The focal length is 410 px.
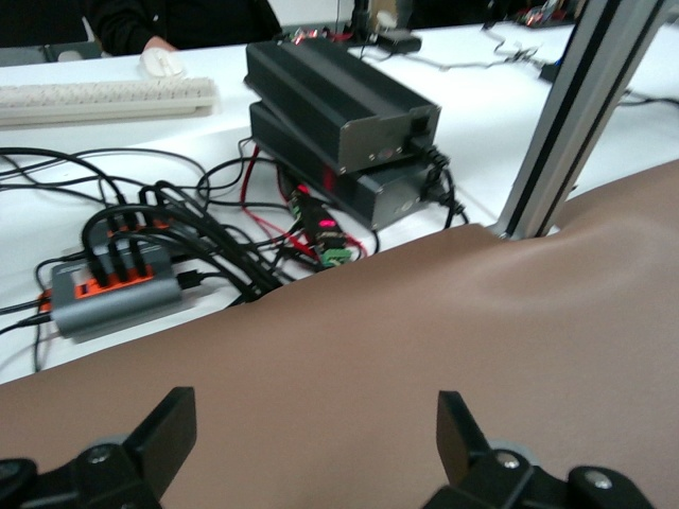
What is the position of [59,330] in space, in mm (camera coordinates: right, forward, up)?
(-222, 319, -56)

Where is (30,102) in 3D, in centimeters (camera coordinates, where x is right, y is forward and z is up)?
(-44.6, 58.1, 22.4)

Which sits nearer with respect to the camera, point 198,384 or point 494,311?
point 198,384

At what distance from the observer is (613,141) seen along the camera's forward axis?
2.136 ft

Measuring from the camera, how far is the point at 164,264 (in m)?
0.360

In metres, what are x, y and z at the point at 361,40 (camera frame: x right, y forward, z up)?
(0.041, 0.923, 0.493)

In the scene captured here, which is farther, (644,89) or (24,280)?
(644,89)

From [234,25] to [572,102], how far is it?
115.9cm

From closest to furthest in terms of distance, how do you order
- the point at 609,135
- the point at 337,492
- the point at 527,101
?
the point at 337,492
the point at 609,135
the point at 527,101

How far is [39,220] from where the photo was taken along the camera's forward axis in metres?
0.443

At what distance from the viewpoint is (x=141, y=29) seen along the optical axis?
3.394ft

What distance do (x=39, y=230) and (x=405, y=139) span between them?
15.66 inches

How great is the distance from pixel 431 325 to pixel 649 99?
0.766 m

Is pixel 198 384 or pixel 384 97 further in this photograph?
pixel 384 97

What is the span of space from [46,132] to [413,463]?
650mm

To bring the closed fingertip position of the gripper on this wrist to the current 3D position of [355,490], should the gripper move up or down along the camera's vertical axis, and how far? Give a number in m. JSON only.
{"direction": "down", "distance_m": 0.083}

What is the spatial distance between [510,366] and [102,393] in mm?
308

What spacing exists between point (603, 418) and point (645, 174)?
0.423 metres

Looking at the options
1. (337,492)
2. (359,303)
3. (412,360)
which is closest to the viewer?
(337,492)

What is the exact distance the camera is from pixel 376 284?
38.0cm

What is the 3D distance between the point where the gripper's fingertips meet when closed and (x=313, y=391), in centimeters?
14.3

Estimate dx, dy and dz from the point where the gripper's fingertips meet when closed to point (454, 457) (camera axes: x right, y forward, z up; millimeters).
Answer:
(45, -38, 1)

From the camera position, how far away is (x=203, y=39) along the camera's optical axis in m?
1.184

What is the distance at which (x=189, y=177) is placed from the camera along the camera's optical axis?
0.520 m

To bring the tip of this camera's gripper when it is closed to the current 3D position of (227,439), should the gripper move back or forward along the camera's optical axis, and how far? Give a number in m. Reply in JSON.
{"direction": "forward", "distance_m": 0.109}

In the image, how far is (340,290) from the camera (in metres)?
0.372

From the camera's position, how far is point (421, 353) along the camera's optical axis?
332mm
